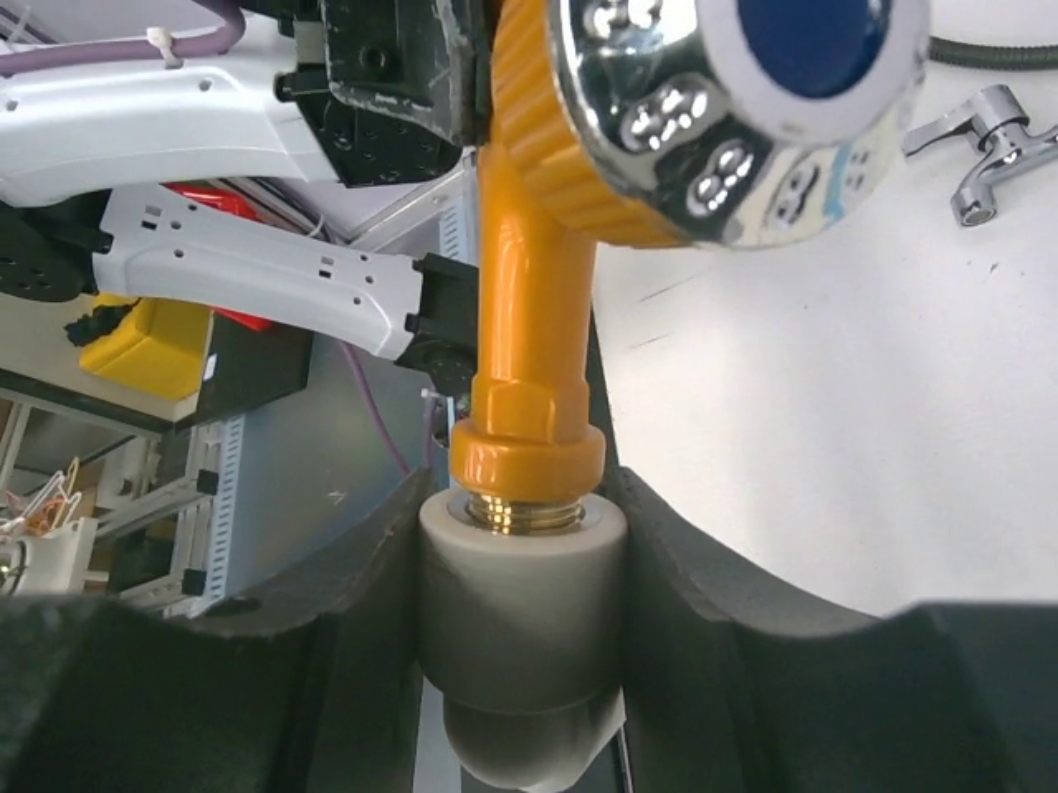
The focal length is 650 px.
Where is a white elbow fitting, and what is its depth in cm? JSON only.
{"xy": [516, 620], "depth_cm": 10.2}
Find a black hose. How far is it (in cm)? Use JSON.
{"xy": [992, 55], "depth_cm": 42.8}
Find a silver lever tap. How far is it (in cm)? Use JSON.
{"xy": [991, 147], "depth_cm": 40.2}
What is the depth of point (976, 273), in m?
0.397
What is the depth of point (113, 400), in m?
2.355
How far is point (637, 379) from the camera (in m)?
0.513
